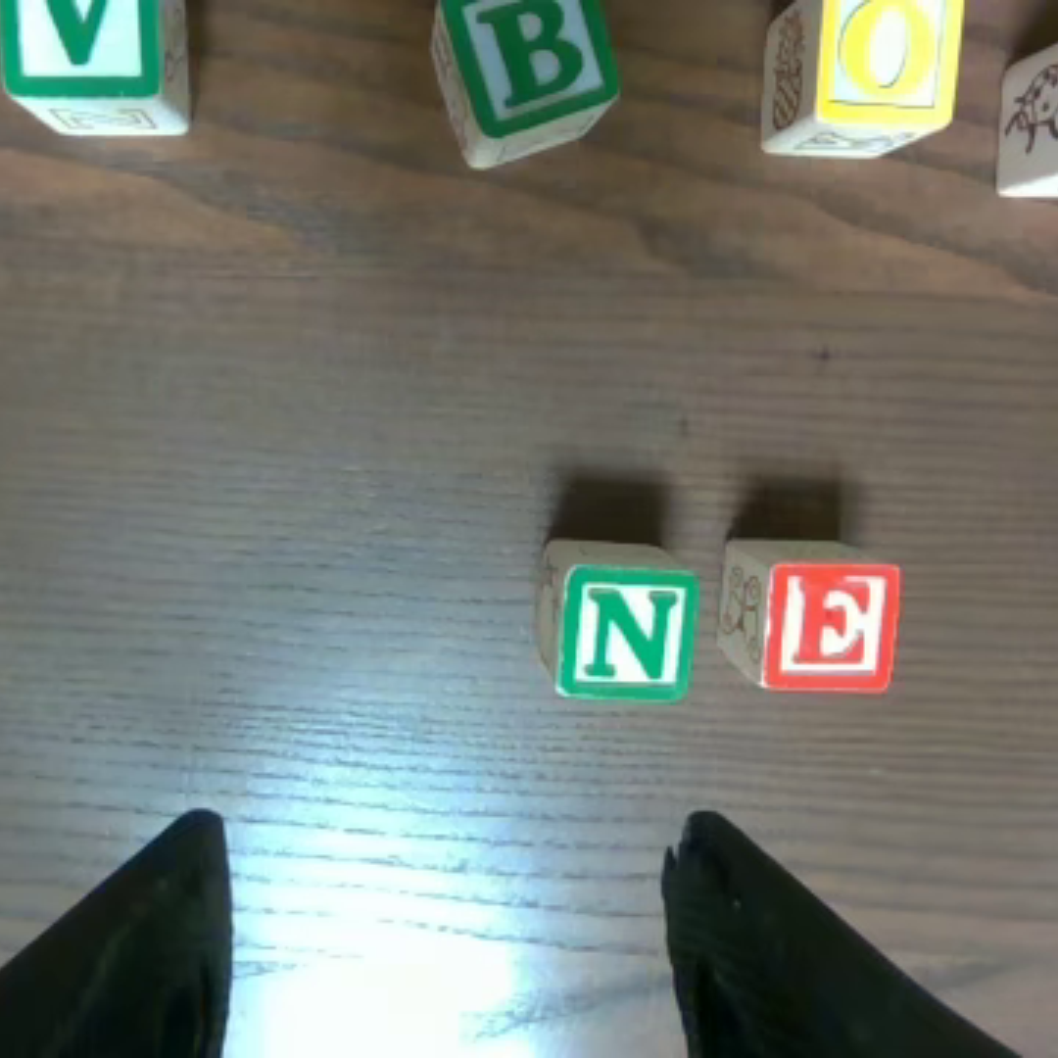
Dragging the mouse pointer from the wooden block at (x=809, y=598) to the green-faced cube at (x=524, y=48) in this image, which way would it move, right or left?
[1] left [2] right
[1]
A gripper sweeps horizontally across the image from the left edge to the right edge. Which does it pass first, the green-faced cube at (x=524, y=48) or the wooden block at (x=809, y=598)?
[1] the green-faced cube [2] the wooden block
[1]
